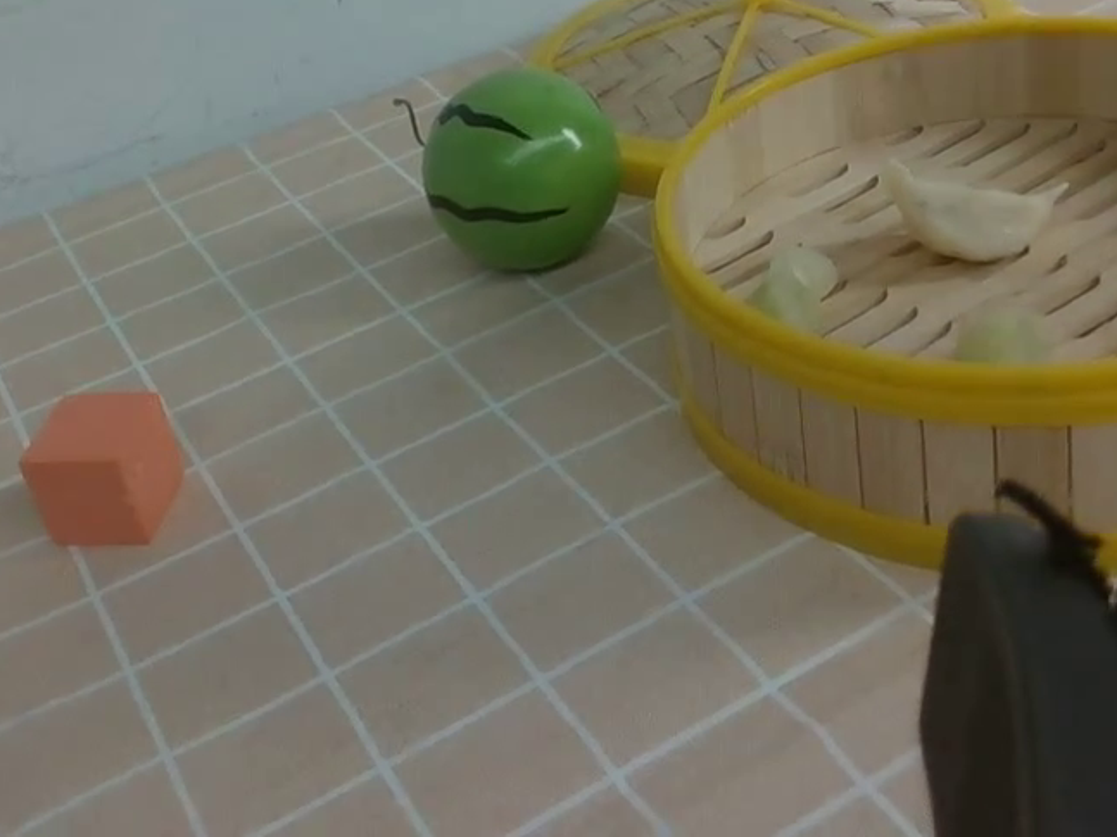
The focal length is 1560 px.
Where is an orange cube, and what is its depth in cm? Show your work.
Location: (99, 463)
Endpoints: (23, 473), (182, 466)
Span in pixels = sqrt((182 - 23)^2 + (473 - 466)^2) = 159 px
Real span ≈ 5.0 cm
Depth = focal length * real span / span in pixels = 1560 * 5.0 / 159 = 49.1 cm
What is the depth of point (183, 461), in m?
0.540
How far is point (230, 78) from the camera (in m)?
0.756
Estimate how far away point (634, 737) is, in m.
0.401
